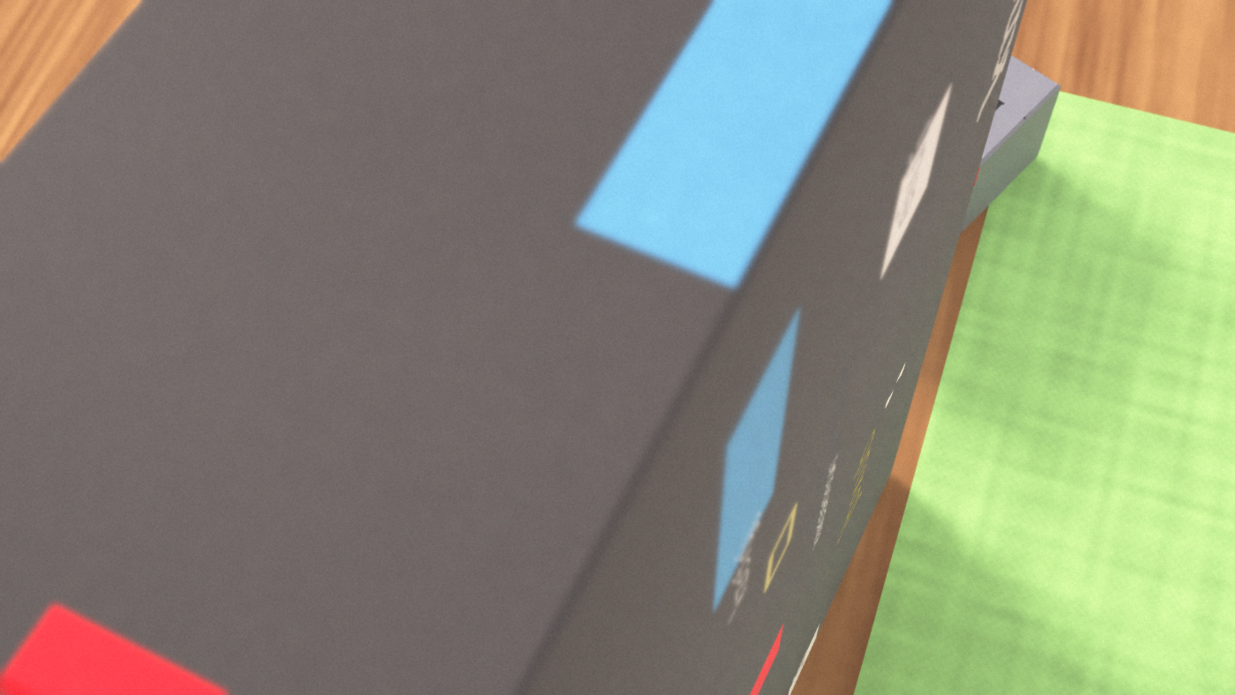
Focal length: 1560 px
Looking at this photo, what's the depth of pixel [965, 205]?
10.7 inches

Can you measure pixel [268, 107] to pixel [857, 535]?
9.5 inches

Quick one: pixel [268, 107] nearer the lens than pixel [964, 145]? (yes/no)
yes

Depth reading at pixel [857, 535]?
13.6 inches

